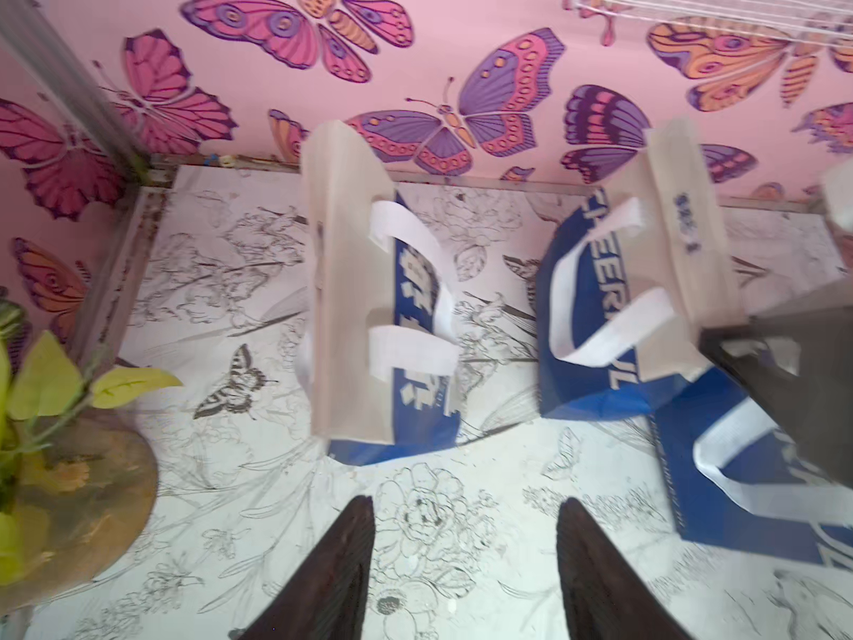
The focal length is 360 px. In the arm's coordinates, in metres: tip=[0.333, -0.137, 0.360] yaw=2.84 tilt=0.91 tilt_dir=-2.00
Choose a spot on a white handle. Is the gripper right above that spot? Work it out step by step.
White handle: pixel (642, 316)
Spot straight below the gripper: (419, 498)
Gap right in the picture ≈ 0.167 m
Gap up in the picture ≈ 0.126 m
Picture right, in the arm's axes = (cos(yaw), sin(yaw)) = (cos(2.84), sin(2.84)) = (-0.955, 0.297)
Picture up, in the arm's axes = (-sin(yaw), cos(yaw)) = (-0.297, -0.955)
Move = gap right × picture right + gap up × picture up = 0.167 × (-0.955, 0.297) + 0.126 × (-0.297, -0.955) = (-0.197, -0.071) m
Goal = tip + move = (0.333, -0.137) + (-0.197, -0.071) = (0.136, -0.208) m
Length of the move = √((-0.197)² + (-0.071)²) = 0.209 m
Lined up (within 0.02 m)? 0.209 ≥ 0.02, so no
